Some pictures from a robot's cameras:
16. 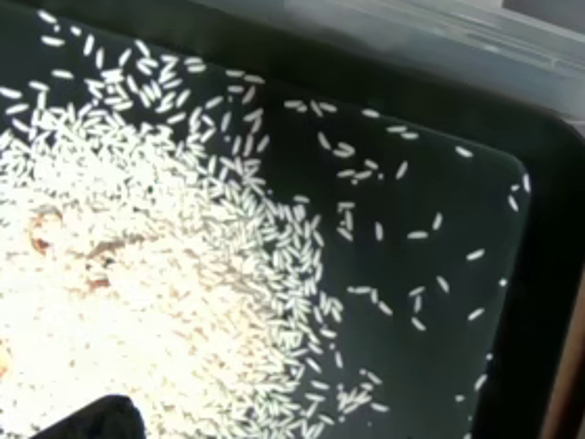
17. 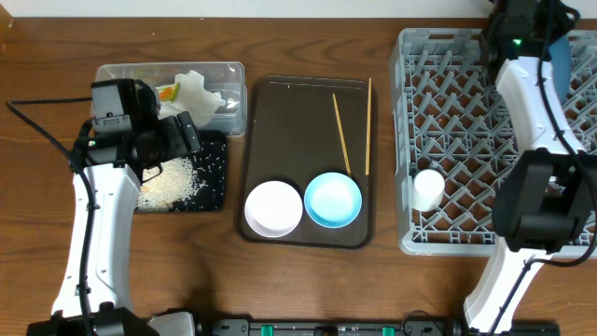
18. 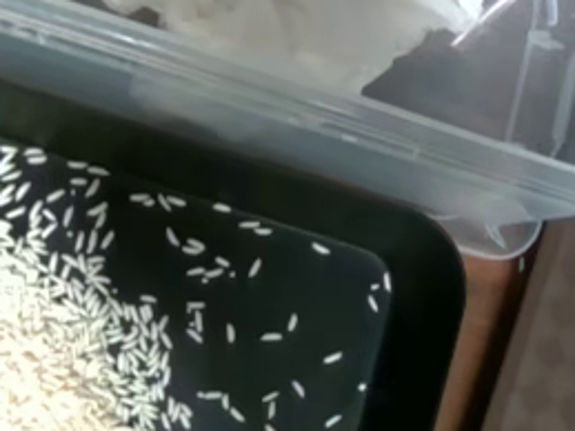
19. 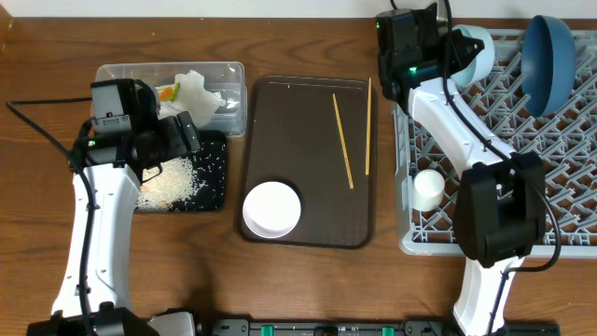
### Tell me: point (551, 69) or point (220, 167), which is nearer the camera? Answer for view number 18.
Point (220, 167)

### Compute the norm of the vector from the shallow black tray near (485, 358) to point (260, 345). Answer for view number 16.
Approximately 3.4 inches

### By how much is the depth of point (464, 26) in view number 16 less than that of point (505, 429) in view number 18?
4.5 inches

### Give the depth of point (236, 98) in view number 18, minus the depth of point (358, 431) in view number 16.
-3.6 inches

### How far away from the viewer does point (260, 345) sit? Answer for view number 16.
Approximately 10.0 inches

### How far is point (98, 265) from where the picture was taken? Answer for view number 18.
Approximately 9.7 inches

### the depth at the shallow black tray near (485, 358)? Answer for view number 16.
Approximately 10.1 inches

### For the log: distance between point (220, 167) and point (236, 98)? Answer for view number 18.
Approximately 3.2 inches

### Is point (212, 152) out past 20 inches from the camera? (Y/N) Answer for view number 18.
N

